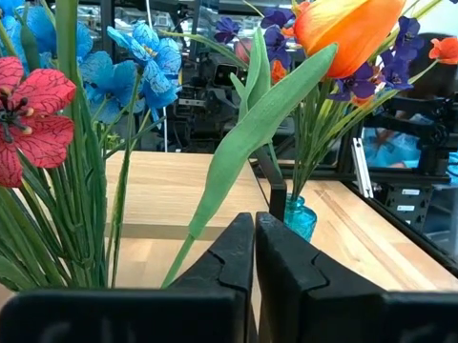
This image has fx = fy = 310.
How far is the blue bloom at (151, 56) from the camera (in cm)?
14.0
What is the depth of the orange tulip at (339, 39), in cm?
12.7
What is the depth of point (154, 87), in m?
0.145
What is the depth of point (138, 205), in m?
0.243
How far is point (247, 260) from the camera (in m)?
0.071
